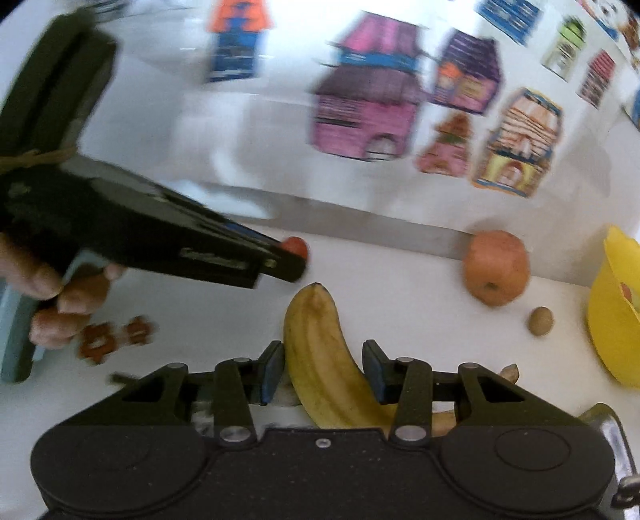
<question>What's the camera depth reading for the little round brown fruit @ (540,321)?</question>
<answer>In this image, the depth of the little round brown fruit @ (540,321) is roughly 22.4 cm.</answer>
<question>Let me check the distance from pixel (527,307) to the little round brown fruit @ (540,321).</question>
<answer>In the real scene, pixel (527,307) and the little round brown fruit @ (540,321) are separated by 3.3 cm, point to point.</answer>
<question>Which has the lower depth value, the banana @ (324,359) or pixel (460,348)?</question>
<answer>Comparing the banana @ (324,359) with pixel (460,348), the nearer to the camera is the banana @ (324,359).</answer>
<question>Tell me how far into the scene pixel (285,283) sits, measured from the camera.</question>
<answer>The range from the camera to pixel (285,283) is 21.7 cm.</answer>
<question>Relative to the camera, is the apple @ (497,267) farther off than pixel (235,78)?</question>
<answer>yes</answer>
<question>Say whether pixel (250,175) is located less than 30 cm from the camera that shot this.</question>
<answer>yes</answer>
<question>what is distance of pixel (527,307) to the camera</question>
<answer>Pixel (527,307) sits 25.5 cm from the camera.</answer>
